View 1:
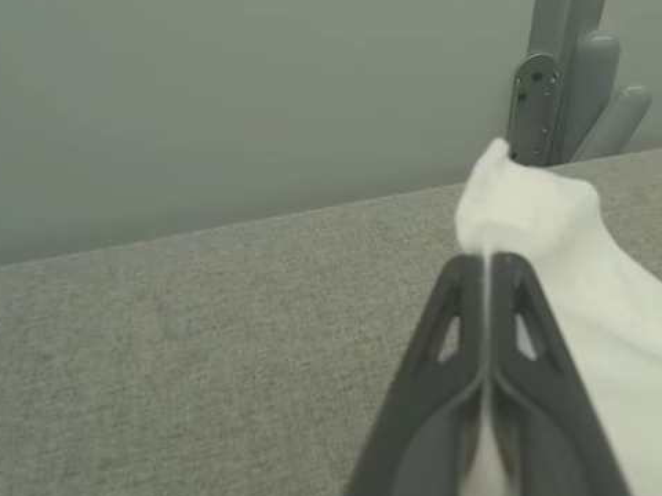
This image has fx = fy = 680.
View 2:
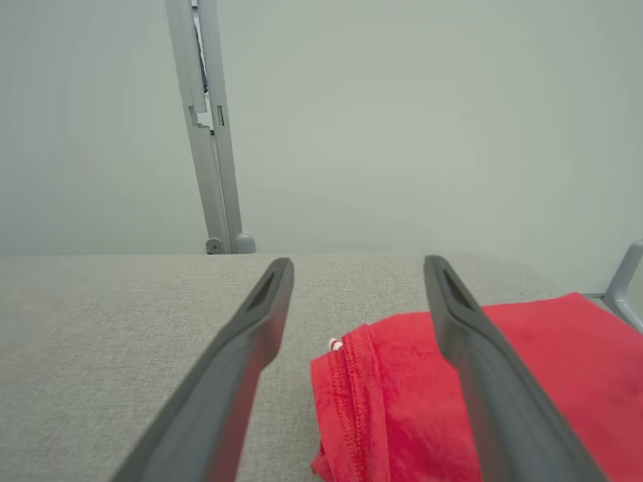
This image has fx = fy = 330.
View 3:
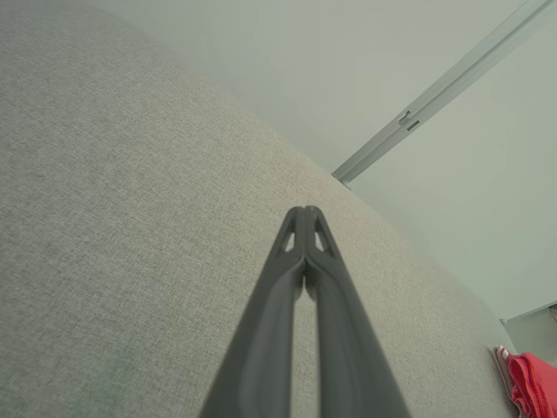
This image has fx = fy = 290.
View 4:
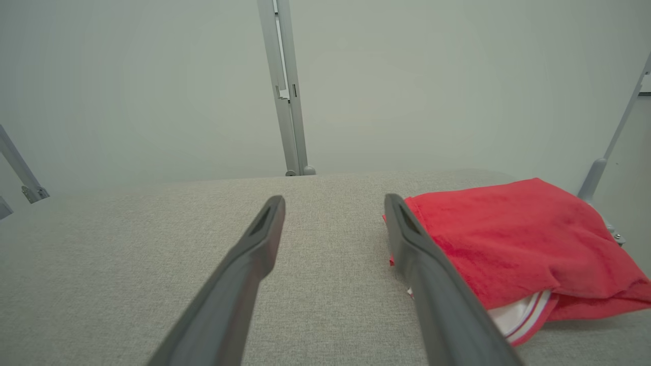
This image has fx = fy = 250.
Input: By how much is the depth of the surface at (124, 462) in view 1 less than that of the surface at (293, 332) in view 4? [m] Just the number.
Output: 0.069
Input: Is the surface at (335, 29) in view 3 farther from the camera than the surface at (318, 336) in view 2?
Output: Yes.
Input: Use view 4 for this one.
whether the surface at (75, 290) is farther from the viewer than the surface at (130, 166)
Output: No.
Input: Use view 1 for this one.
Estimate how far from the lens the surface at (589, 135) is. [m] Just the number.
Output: 0.525
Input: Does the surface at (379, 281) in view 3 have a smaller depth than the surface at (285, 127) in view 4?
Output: Yes.
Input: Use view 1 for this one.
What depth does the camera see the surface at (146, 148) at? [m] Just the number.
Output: 0.488
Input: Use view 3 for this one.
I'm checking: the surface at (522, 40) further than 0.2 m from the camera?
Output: Yes.
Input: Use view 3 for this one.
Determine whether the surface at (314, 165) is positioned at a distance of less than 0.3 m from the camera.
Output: No.
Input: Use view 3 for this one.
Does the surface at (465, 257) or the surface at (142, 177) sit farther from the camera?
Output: surface at (465, 257)
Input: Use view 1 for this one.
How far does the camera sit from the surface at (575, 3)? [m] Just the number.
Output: 0.450
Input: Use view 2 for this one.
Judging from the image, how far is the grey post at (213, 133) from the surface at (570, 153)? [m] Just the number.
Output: 0.707
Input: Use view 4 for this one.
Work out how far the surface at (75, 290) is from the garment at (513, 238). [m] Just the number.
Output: 0.488
